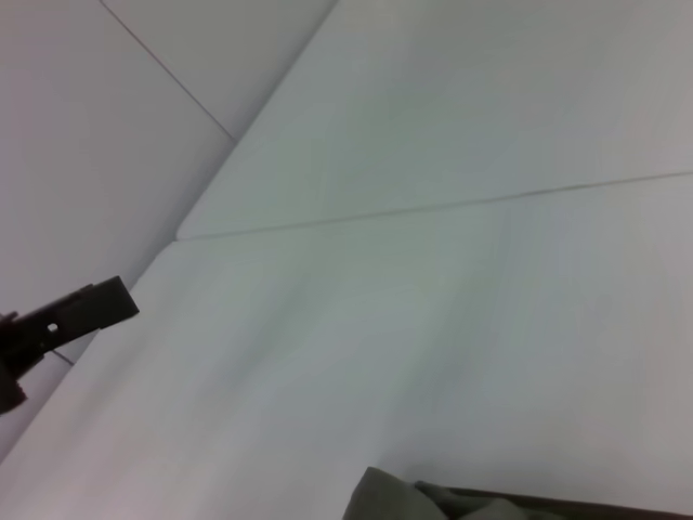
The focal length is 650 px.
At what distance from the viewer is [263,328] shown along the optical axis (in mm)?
589

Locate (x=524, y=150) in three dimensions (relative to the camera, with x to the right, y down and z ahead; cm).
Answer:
(13.3, -8.9, 51.2)

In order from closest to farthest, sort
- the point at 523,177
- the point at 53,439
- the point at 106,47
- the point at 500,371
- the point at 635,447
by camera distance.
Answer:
the point at 635,447 < the point at 500,371 < the point at 523,177 < the point at 53,439 < the point at 106,47

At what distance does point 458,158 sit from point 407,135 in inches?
4.04

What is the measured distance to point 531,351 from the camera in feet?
1.25

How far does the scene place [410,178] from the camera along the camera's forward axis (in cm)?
59.5

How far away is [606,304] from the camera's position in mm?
368

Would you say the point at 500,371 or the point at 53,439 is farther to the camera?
the point at 53,439

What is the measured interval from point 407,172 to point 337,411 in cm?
24.9

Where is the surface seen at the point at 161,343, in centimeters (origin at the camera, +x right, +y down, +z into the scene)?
(-20.4, 8.5, 70.4)

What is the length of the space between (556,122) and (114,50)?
0.61 meters

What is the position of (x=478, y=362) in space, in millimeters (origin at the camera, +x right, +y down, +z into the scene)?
(76, 60, 399)

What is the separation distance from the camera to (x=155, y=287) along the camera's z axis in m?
0.83

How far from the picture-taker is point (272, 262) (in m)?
0.66

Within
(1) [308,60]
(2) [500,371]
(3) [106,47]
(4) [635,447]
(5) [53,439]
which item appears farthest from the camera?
(1) [308,60]

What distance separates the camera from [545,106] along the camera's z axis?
0.53 metres

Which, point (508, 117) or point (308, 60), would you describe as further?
point (308, 60)

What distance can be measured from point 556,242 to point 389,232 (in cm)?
16.8

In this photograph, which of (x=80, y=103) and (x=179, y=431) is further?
(x=80, y=103)

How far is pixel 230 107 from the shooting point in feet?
3.27

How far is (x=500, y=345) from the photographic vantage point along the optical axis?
15.64 inches

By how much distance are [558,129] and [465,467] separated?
274 millimetres

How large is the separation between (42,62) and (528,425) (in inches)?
28.89
